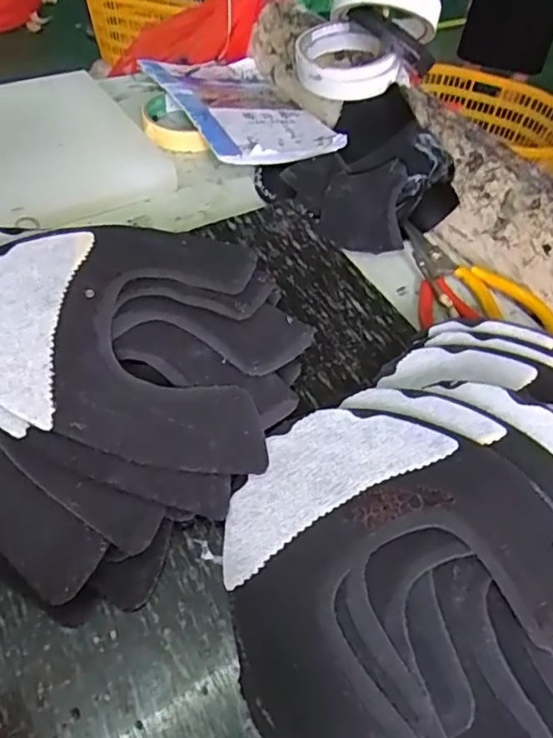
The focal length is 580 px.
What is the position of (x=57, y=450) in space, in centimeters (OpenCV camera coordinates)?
(-10.7, 4.0, 28.4)

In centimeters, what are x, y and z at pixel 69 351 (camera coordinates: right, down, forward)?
(-11.2, -0.9, 31.3)

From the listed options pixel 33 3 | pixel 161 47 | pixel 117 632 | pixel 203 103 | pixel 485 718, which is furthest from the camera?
pixel 33 3

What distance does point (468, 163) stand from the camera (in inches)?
18.28

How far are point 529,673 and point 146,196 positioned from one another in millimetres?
442

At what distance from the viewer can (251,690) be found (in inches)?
10.07

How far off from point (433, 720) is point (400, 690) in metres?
0.02

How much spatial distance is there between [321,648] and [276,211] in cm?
33.1

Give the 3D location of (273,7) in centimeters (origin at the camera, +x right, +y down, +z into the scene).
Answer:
(-0.3, -37.2, 59.7)

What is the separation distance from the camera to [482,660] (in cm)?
25.4

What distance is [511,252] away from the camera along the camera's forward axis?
460 millimetres

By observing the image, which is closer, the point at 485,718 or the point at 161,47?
the point at 485,718

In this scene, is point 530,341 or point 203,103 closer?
point 530,341

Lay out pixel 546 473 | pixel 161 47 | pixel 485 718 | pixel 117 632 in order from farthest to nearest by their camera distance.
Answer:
pixel 161 47 → pixel 546 473 → pixel 117 632 → pixel 485 718

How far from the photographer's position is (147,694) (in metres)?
0.26

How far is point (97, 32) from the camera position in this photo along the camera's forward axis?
2045mm

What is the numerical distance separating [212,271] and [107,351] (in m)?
0.09

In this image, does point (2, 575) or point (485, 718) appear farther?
point (2, 575)

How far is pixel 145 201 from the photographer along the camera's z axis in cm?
50.9

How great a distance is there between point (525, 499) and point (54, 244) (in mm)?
298

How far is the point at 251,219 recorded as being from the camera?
466 millimetres

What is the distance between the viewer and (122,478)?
0.947ft

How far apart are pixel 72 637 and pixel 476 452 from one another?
0.22m
